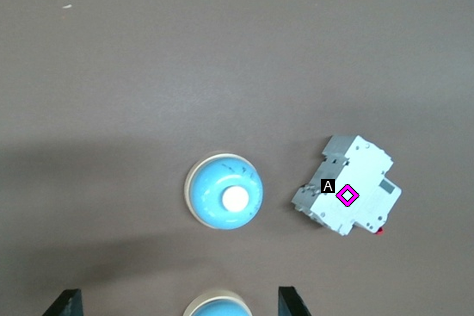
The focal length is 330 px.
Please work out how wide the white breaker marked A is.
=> 0.069 m
